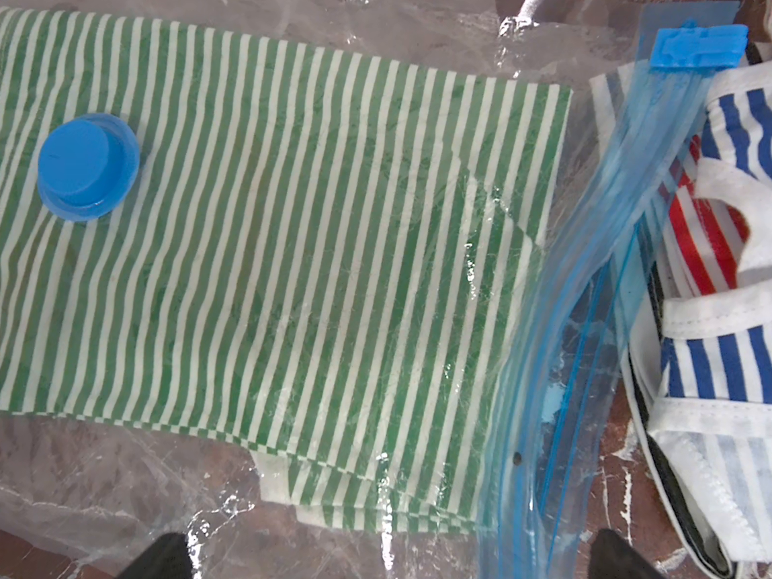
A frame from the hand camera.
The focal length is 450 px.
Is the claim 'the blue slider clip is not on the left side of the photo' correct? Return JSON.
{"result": "yes"}
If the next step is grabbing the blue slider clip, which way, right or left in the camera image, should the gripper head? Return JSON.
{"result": "right"}
